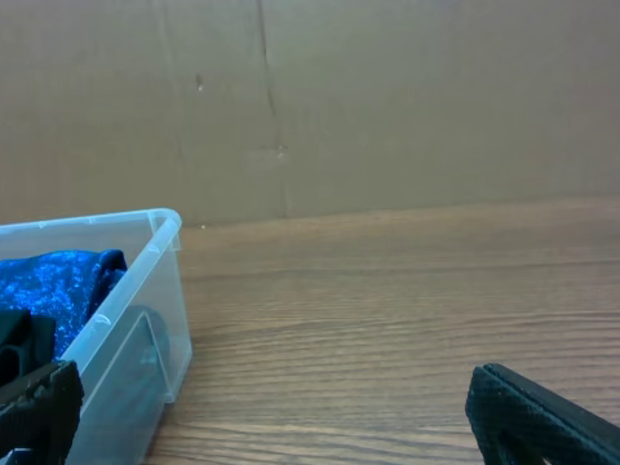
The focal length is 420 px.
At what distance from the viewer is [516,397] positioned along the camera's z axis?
3.21 inches

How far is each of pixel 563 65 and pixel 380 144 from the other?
0.784 ft

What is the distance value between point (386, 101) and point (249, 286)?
30.9 cm

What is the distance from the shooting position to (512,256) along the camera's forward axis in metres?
0.482

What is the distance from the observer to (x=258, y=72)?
569mm

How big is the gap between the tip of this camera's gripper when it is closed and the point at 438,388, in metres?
0.271

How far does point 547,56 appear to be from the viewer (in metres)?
0.543

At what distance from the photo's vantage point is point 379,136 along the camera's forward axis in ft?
1.953

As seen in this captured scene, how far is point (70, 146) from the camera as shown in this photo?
62.8cm

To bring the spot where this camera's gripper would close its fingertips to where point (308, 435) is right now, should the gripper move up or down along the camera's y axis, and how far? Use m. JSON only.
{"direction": "down", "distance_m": 0.111}

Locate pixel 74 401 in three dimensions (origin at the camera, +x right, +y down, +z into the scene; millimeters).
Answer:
(-53, 38, 89)

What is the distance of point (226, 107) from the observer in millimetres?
591

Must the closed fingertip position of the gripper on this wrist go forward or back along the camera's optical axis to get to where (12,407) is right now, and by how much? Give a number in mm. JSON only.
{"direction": "back", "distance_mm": 27}

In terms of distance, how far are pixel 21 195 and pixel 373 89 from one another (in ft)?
1.968

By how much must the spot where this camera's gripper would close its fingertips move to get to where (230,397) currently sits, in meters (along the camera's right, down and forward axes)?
(-0.057, 0.101, 0.244)

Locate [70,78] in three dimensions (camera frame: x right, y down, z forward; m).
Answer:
(-0.352, -0.227, 0.584)

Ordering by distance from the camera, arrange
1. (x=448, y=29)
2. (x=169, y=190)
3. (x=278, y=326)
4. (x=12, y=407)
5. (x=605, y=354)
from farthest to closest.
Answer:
(x=169, y=190), (x=448, y=29), (x=278, y=326), (x=605, y=354), (x=12, y=407)

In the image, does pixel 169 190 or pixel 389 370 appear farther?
pixel 169 190

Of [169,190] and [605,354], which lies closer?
[605,354]

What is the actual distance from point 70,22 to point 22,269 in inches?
16.63

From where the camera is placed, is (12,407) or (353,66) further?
(353,66)

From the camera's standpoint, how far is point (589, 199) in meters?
0.584

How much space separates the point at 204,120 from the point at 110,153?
0.166 meters

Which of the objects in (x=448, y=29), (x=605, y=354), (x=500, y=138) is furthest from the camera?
(x=500, y=138)

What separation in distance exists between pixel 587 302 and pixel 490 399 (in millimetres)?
377

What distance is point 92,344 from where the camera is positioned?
0.207 meters

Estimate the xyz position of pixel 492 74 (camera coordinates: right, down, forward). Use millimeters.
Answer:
(233, -203, 554)
